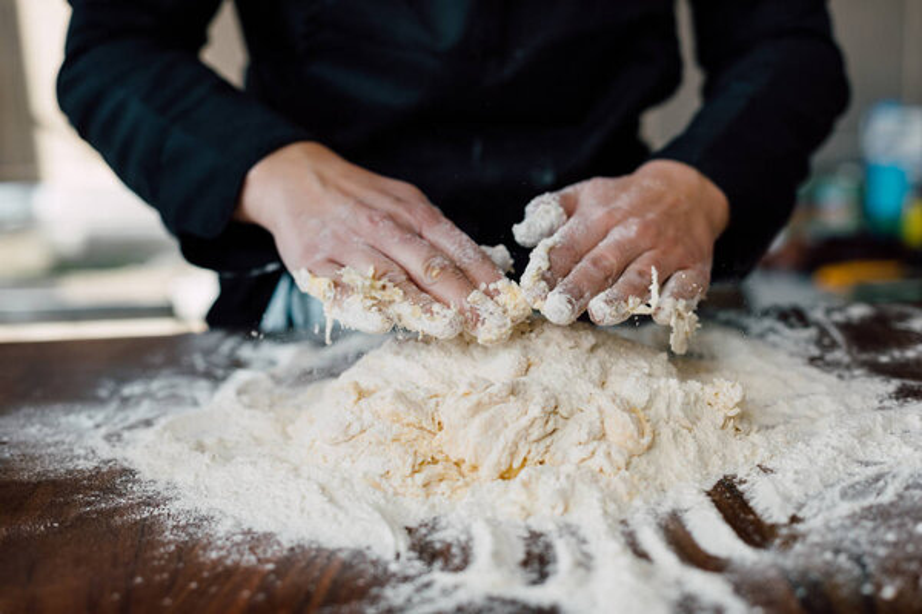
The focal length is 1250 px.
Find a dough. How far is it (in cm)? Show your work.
Position in the image: (506, 410)
Edge pixels: (294, 429), (739, 392)
Span in the image = √((739 − 294)² + (429 − 392)²) = 447 px
Actual span ≈ 28.0 cm
Distance = focal length × actual span / span in the image = 1250 × 28.0 / 447 = 78.3 cm
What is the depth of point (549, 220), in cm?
85.8
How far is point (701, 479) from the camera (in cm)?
75.5
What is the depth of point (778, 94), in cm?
102.9
